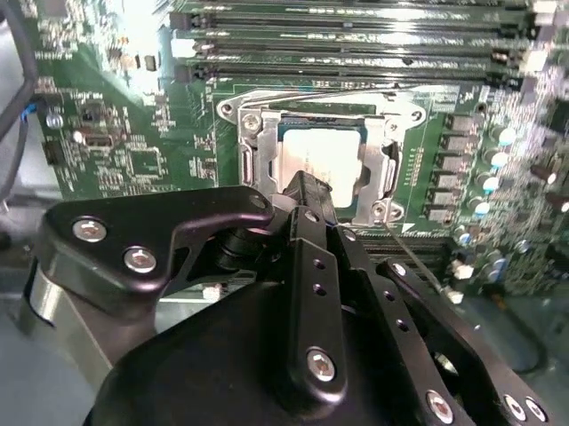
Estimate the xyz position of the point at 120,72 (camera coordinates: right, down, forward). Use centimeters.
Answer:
(-7.8, -6.7, 16.7)

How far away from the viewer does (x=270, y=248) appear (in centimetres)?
11.4

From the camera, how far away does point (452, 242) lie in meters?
0.208

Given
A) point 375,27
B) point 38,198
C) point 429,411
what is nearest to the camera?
point 429,411

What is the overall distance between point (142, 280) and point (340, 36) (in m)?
0.140

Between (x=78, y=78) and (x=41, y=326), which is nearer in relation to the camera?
(x=41, y=326)

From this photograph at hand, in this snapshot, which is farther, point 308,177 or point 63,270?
point 308,177

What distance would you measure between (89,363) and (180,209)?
0.131ft

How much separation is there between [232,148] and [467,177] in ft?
0.425

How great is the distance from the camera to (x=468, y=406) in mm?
85

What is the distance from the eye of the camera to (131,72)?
0.547 feet

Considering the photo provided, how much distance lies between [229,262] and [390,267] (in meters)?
0.053

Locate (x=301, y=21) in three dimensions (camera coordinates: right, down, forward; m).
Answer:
(0.008, -0.084, 0.154)

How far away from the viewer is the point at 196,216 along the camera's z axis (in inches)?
3.57

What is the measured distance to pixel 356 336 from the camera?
8.4cm

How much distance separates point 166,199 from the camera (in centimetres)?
9.1

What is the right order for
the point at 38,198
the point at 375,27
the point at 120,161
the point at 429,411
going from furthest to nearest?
the point at 38,198 > the point at 120,161 > the point at 375,27 > the point at 429,411

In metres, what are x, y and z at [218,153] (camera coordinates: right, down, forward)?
(-0.034, -0.031, 0.187)

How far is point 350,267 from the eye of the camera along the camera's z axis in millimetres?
105

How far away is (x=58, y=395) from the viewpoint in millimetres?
171

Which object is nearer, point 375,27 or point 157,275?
point 157,275

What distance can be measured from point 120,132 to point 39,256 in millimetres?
128

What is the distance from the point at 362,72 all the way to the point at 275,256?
103 mm
